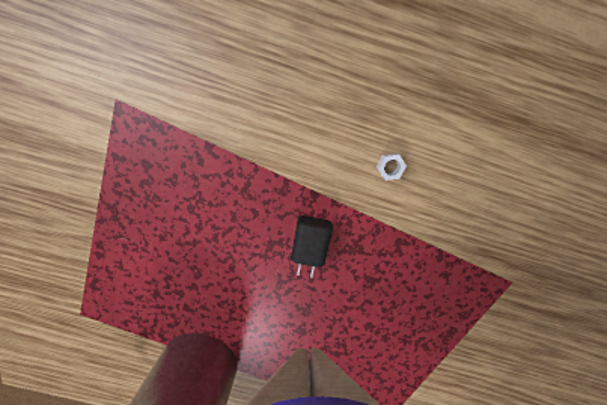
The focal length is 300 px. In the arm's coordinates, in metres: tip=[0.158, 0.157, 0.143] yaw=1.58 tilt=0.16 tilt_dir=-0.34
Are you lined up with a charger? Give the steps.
Charger: at (311, 241)
Going straight down, the gripper lands at: (311, 255)
Gap right in the picture ≈ -0.001 m
Gap up in the picture ≈ 0.013 m
Picture right, in the arm's axes = (cos(yaw), sin(yaw)) = (cos(1.58), sin(1.58)) = (-0.009, 1.000)
Picture up, in the arm's axes = (-sin(yaw), cos(yaw)) = (-1.000, -0.009)
Move = gap right · picture right + gap up · picture up = -0.001 · (-0.009, 1.000) + 0.013 · (-1.000, -0.009) = (-0.013, -0.001) m
Goal = tip + move = (0.158, 0.157) + (-0.013, -0.001) = (0.145, 0.156) m
Length of the move = √((-0.013)² + (-0.001)²) = 0.013 m
Lined up (within 0.02 m)? 0.013 < 0.02, so yes
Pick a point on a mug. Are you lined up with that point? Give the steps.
Mug: at (179, 399)
Going straight down, the gripper lands at: (311, 255)
Gap right in the picture ≈ -0.107 m
Gap up in the picture ≈ -0.120 m
Picture right, in the arm's axes = (cos(yaw), sin(yaw)) = (cos(1.58), sin(1.58)) = (-0.009, 1.000)
Picture up, in the arm's axes = (-sin(yaw), cos(yaw)) = (-1.000, -0.009)
Move = gap right · picture right + gap up · picture up = -0.107 · (-0.009, 1.000) + (-0.120) · (-1.000, -0.009) = (0.121, -0.106) m
Goal = tip + move = (0.158, 0.157) + (0.121, -0.106) = (0.279, 0.051) m
Length of the move = √(0.121² + (-0.106)²) = 0.161 m
Lined up (within 0.02 m)? 0.161 ≥ 0.02, so no
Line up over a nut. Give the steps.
Nut: at (398, 169)
Going straight down, the gripper lands at: (311, 255)
Gap right in the picture ≈ 0.067 m
Gap up in the picture ≈ 0.074 m
Picture right, in the arm's axes = (cos(yaw), sin(yaw)) = (cos(1.58), sin(1.58)) = (-0.009, 1.000)
Picture up, in the arm's axes = (-sin(yaw), cos(yaw)) = (-1.000, -0.009)
Move = gap right · picture right + gap up · picture up = 0.067 · (-0.009, 1.000) + 0.074 · (-1.000, -0.009) = (-0.075, 0.066) m
Goal = tip + move = (0.158, 0.157) + (-0.075, 0.066) = (0.083, 0.223) m
Length of the move = √((-0.075)² + 0.066²) = 0.100 m
Lined up before moving (within 0.02 m)? 0.100 ≥ 0.02, so no
